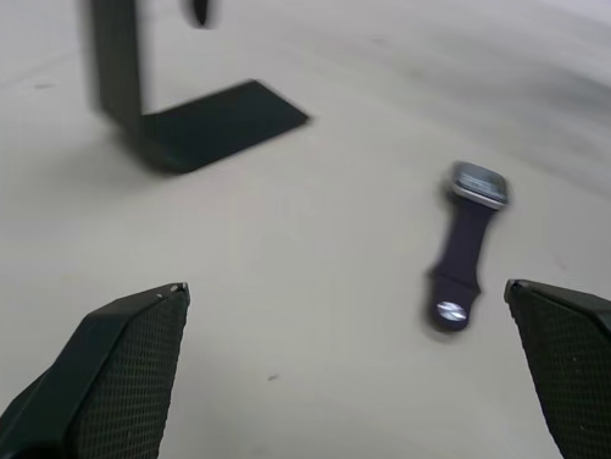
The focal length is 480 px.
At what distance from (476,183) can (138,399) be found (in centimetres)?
28.3

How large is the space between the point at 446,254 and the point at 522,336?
0.585ft

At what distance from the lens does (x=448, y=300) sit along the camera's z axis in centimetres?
23.7

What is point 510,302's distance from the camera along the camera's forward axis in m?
0.10

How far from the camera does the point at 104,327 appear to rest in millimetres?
72

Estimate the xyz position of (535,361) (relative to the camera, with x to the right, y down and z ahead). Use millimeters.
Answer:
(44, 25, 89)

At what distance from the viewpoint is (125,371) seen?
70 millimetres

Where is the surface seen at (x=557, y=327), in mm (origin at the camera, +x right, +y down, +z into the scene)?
(44, 17, 82)

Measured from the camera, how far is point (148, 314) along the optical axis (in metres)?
0.08

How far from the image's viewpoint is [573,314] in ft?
0.25

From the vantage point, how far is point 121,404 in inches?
2.67

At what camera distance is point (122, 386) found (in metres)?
0.07

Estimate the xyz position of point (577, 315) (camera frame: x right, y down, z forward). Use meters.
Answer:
(0.044, 0.014, 0.076)

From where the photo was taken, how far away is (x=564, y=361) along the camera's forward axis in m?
0.08
